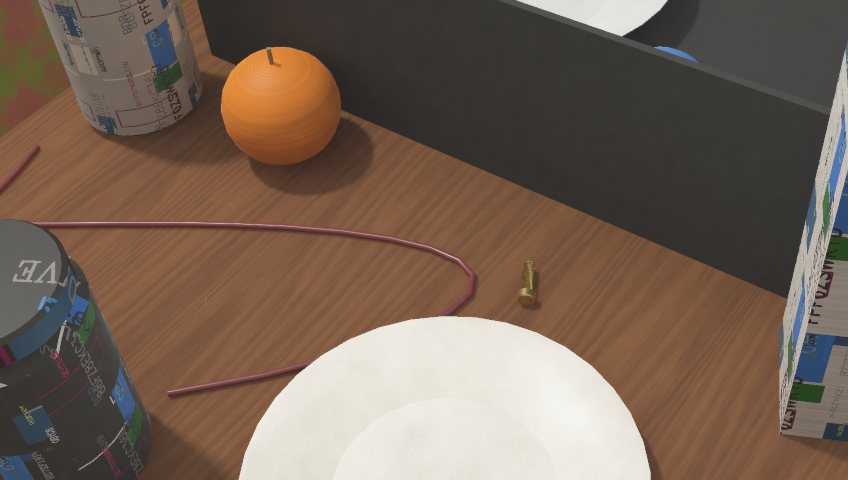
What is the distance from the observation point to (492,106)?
2.007 ft

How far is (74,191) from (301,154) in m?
0.135

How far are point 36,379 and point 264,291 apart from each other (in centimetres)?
17.2

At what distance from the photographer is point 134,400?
519 mm

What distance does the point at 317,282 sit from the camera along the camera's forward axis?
0.607 meters

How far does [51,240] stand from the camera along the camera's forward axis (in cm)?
46.5

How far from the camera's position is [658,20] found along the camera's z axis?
0.724m

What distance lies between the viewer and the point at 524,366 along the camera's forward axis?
545 millimetres

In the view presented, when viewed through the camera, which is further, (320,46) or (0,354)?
(320,46)

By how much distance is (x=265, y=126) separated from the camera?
24.67 inches

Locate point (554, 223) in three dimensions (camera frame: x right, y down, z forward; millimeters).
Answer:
(69, -9, 621)

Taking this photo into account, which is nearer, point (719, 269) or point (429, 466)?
point (429, 466)

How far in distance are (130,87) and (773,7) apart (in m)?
0.390

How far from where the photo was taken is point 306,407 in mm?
539

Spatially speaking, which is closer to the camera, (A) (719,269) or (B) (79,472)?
(B) (79,472)

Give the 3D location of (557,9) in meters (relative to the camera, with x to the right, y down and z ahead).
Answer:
(0.083, -0.144, 0.733)

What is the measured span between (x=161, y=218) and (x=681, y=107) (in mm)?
289
